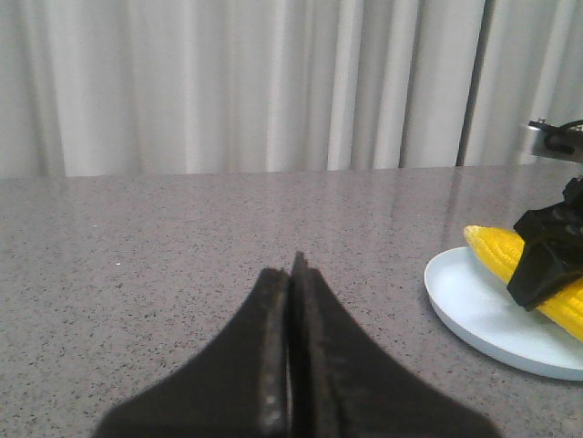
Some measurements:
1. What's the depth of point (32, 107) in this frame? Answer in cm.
Roughly 67.8 cm
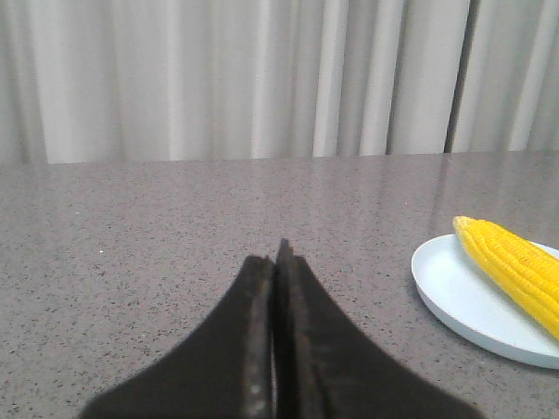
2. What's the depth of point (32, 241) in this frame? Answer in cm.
Roughly 48.3 cm
